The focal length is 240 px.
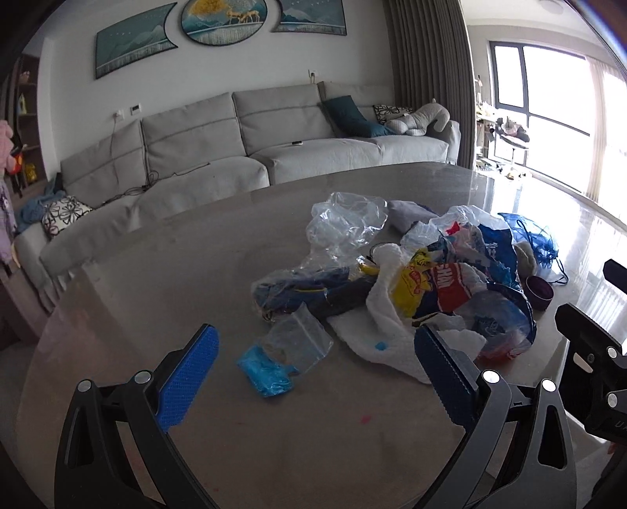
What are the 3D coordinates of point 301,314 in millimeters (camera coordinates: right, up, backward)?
(-11, -46, -206)

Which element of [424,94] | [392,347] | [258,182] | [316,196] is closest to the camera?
[392,347]

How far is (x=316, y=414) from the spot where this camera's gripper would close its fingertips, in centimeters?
8.6

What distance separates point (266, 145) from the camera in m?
1.657

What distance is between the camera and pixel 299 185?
0.636 metres

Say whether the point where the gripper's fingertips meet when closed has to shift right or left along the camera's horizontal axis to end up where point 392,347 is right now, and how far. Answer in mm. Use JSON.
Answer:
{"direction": "right", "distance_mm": 62}

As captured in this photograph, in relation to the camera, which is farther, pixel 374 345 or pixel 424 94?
pixel 424 94

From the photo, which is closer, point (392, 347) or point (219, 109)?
point (392, 347)

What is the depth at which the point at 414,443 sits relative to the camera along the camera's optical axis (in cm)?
12.5

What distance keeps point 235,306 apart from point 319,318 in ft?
0.351

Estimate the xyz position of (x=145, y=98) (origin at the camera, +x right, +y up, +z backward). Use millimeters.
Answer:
(-1426, 1372, -1286)

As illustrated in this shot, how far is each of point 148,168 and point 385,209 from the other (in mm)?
1755

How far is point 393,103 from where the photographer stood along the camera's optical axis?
2.171m

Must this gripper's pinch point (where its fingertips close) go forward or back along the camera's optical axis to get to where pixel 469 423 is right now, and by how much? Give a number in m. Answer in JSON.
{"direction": "back", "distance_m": 0.079}

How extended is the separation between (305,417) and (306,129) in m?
1.975

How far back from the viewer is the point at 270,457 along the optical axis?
0.129 m

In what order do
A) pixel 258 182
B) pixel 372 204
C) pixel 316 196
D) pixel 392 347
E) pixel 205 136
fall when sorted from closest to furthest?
pixel 392 347 → pixel 372 204 → pixel 316 196 → pixel 258 182 → pixel 205 136

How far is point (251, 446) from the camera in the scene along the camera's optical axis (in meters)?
0.136

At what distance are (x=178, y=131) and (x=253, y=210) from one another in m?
1.511

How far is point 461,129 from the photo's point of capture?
1.730 metres

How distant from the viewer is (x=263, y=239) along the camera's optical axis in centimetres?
39.7

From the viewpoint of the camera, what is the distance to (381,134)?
1598 mm

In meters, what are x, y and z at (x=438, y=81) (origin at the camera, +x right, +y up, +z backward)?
(1.229, 1.803, -1.657)

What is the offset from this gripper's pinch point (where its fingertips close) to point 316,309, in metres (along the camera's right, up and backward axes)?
(0.002, -0.009, -0.089)

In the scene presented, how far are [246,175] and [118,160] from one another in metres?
1.151

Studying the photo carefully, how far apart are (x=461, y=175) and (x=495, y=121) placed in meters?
3.110

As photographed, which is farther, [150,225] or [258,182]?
[258,182]
